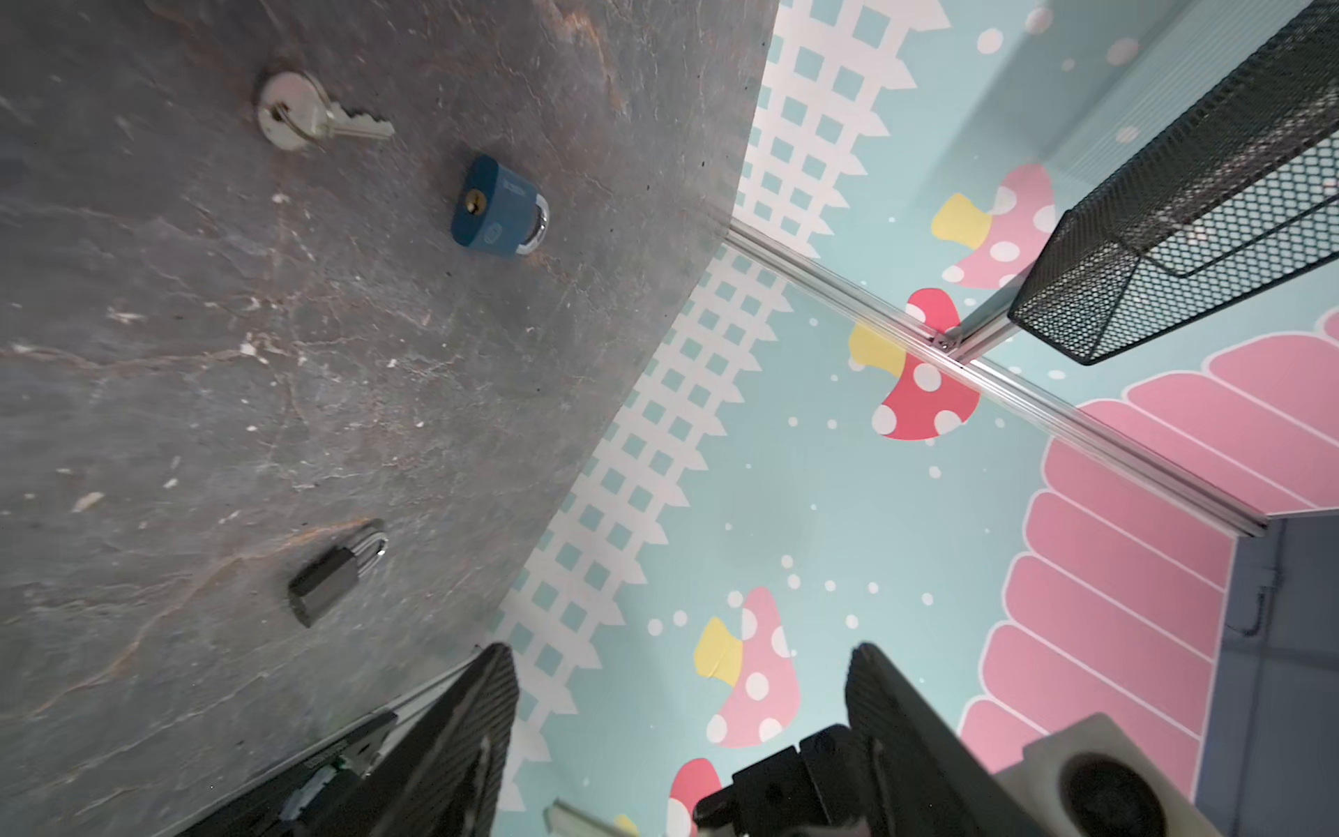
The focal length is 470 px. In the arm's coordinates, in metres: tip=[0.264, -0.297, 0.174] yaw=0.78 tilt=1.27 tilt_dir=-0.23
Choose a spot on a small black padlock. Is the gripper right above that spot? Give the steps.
Small black padlock: at (332, 573)
Where the gripper would land: (55, 266)
Error right in the image ~ -0.090 m (measured parallel to the ground, though from here the point appears right of the landing spot)
Error up in the image ~ -0.147 m
Image right, in the arm's axes = (cos(yaw), sin(yaw)) = (cos(0.78), sin(0.78)) = (0.711, 0.703)
Image up, in the arm's axes = (-sin(yaw), cos(yaw)) = (-0.703, 0.711)
Move = error right * image right + error up * image up = -0.090 * (0.711, 0.703) + (-0.147) * (-0.703, 0.711) = (0.039, -0.168) m
Target = tip + move = (0.264, -0.297) + (0.039, -0.168) = (0.303, -0.465) m
Length of the move = sqrt(0.039**2 + (-0.168)**2) = 0.172 m
Lined up (within 0.02 m)? 0.172 >= 0.02, so no
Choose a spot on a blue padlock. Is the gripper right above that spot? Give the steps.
Blue padlock: at (499, 222)
Where the gripper would land: (55, 266)
Error right in the image ~ 0.089 m
Error up in the image ~ -0.099 m (measured parallel to the ground, though from here the point appears above the landing spot)
Image right, in the arm's axes = (cos(yaw), sin(yaw)) = (cos(0.78), sin(0.78)) = (0.711, 0.703)
Image up, in the arm's axes = (-sin(yaw), cos(yaw)) = (-0.703, 0.711)
Move = error right * image right + error up * image up = 0.089 * (0.711, 0.703) + (-0.099) * (-0.703, 0.711) = (0.133, -0.008) m
Target = tip + move = (0.264, -0.297) + (0.133, -0.008) = (0.397, -0.305) m
Length of the move = sqrt(0.133**2 + (-0.008)**2) = 0.133 m
Lined up (within 0.02 m)? 0.133 >= 0.02, so no
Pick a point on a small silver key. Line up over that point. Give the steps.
Small silver key: at (300, 117)
Where the gripper would land: (55, 266)
Error right in the image ~ 0.062 m
Error up in the image ~ -0.020 m (measured parallel to the ground, though from here the point appears above the landing spot)
Image right, in the arm's axes = (cos(yaw), sin(yaw)) = (cos(0.78), sin(0.78)) = (0.711, 0.703)
Image up, in the arm's axes = (-sin(yaw), cos(yaw)) = (-0.703, 0.711)
Move = error right * image right + error up * image up = 0.062 * (0.711, 0.703) + (-0.020) * (-0.703, 0.711) = (0.058, 0.029) m
Target = tip + move = (0.264, -0.297) + (0.058, 0.029) = (0.322, -0.268) m
Length of the move = sqrt(0.058**2 + 0.029**2) = 0.065 m
Lined up already (within 0.02 m)? 0.065 >= 0.02, so no
